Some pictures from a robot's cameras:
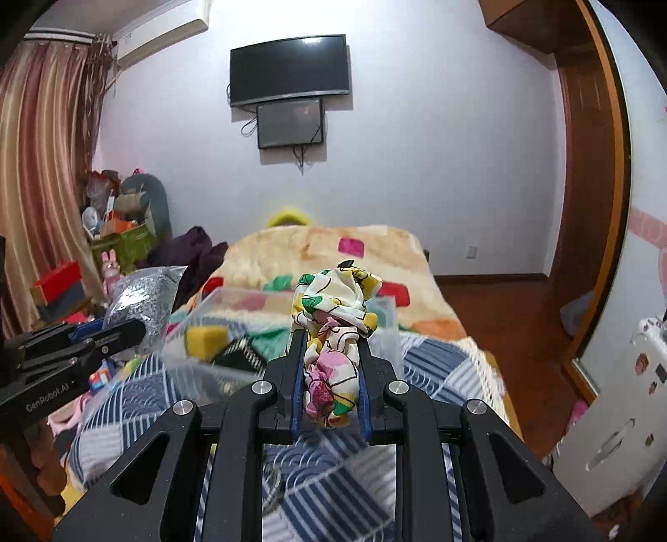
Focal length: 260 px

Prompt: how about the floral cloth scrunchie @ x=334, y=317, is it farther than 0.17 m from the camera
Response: No

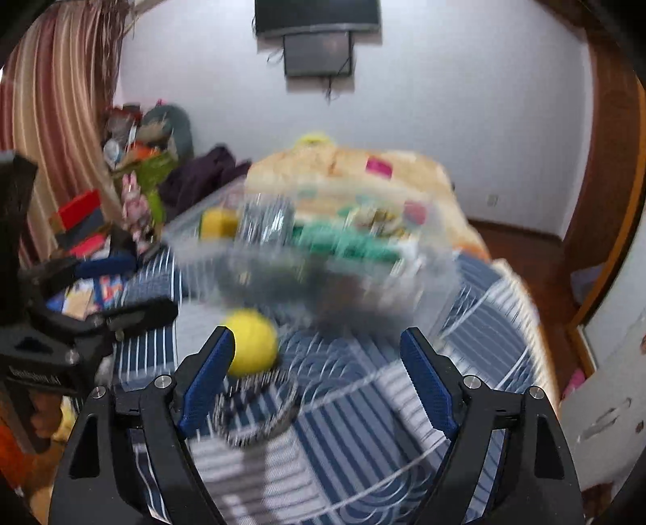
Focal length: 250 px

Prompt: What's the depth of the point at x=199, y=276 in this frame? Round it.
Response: 0.2 m

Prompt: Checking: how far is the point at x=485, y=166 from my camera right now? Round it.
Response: 1.3 m

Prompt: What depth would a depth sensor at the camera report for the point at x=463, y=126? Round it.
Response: 1.2 m

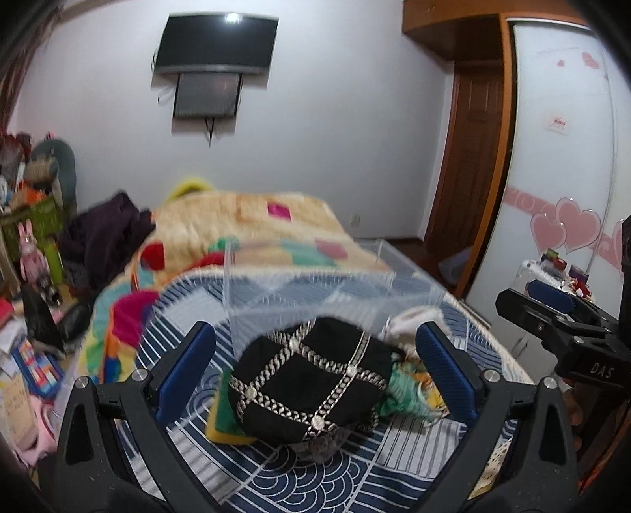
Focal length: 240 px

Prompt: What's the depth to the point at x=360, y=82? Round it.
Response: 1.5 m

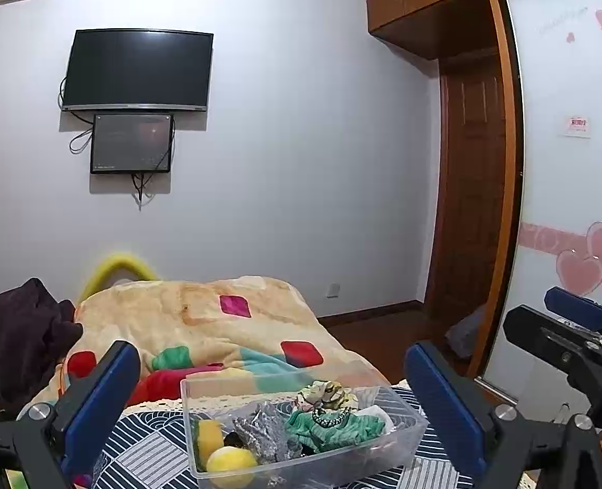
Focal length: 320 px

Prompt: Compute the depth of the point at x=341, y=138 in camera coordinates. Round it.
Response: 1.9 m

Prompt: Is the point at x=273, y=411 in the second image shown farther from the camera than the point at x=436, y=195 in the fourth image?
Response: No

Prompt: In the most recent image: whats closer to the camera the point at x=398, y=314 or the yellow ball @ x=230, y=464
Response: The yellow ball @ x=230, y=464

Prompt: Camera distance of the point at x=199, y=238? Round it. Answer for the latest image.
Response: 1.6 m

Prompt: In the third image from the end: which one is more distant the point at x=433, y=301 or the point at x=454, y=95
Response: The point at x=454, y=95

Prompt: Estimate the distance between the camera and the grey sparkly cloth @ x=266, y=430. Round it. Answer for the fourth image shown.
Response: 0.3 m

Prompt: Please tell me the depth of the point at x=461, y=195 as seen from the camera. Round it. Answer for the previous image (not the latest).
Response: 1.9 m

